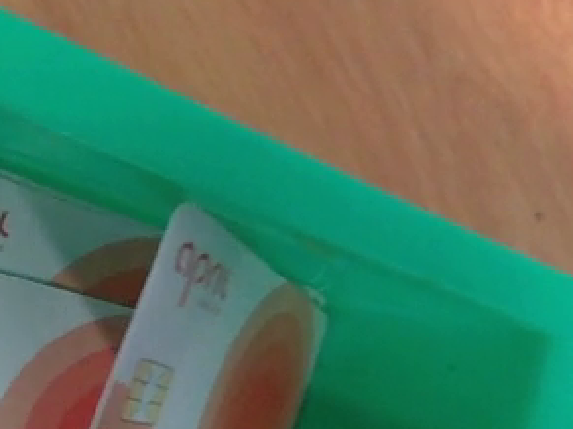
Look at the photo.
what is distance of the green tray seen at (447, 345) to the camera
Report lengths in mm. 136 mm
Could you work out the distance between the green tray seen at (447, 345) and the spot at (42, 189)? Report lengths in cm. 7.9 cm
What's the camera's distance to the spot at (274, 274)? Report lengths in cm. 14.1 cm
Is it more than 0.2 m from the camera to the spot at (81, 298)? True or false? False
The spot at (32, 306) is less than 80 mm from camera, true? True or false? False
